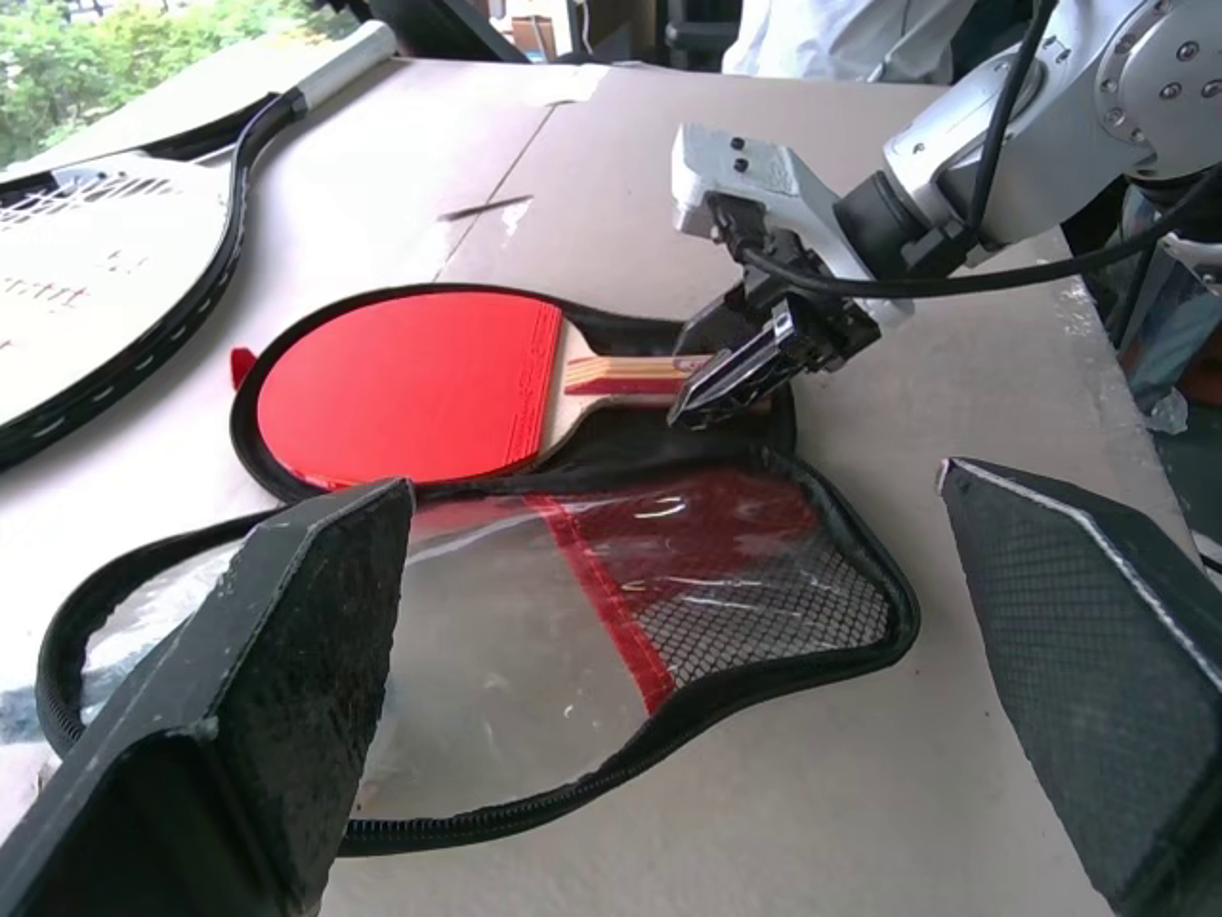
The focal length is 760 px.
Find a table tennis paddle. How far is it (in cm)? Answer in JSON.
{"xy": [451, 383], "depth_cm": 35.1}
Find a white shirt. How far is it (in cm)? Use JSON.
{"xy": [799, 39], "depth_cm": 92.1}
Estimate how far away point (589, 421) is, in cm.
34.2
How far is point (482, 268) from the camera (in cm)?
43.7
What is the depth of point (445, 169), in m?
0.529
